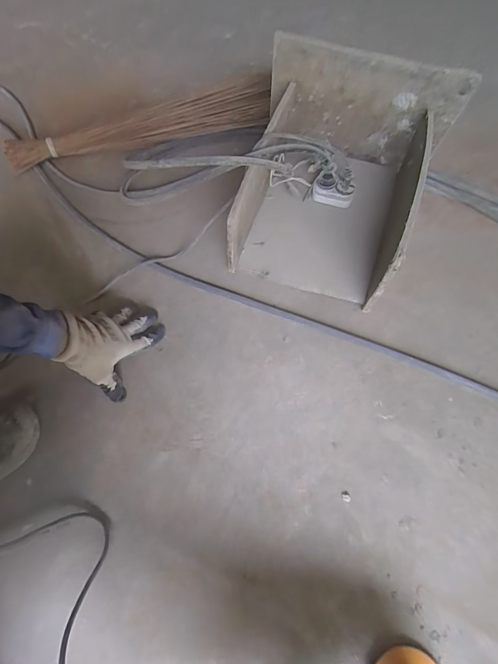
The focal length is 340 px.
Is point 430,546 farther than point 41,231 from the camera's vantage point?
No

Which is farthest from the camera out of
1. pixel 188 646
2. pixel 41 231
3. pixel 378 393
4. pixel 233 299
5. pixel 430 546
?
pixel 41 231

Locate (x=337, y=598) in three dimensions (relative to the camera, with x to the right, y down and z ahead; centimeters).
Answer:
(11.1, 33.5, 42.5)

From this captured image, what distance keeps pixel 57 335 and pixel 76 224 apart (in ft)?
1.136

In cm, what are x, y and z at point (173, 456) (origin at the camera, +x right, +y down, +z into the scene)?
(-11.1, 18.4, 49.7)

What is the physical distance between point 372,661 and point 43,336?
21.64 inches

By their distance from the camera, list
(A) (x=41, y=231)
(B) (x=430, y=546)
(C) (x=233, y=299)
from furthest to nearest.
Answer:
1. (A) (x=41, y=231)
2. (C) (x=233, y=299)
3. (B) (x=430, y=546)

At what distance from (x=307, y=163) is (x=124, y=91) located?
0.676 metres

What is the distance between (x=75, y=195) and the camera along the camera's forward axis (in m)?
0.708

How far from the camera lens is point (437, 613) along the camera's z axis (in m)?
0.421

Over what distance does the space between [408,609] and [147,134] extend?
95.7 cm

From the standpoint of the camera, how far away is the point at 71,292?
0.615 meters

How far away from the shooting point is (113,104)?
0.991m

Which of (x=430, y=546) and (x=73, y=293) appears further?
(x=73, y=293)

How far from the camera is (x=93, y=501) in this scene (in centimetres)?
46.9

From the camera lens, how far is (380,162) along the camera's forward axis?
69.2 centimetres

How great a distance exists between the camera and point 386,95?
22.29 inches

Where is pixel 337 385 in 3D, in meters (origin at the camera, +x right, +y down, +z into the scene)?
(0.142, 0.087, 0.545)

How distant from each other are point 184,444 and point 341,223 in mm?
483

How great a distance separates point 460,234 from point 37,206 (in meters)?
0.854

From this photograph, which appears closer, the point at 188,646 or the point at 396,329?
the point at 188,646

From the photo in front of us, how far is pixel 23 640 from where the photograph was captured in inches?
15.89

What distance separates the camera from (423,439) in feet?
1.684
